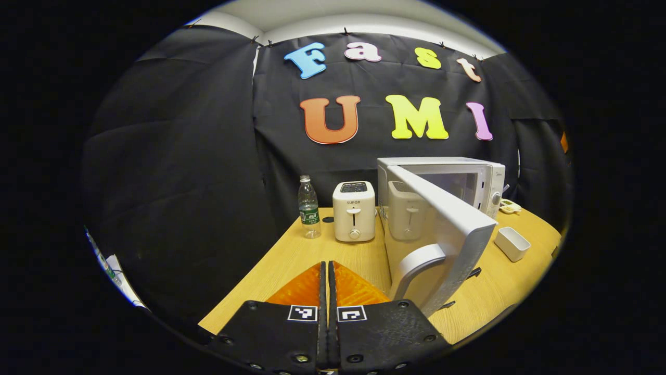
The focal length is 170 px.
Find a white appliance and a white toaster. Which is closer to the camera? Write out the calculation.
White appliance: at (438, 228), depth ≈ 11.5 cm
White toaster: at (355, 211), depth ≈ 41.7 cm
Comparison: 11.5 < 41.7
Closer to the camera: white appliance
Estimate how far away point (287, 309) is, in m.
0.060
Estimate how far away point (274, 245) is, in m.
0.438
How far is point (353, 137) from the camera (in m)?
0.763
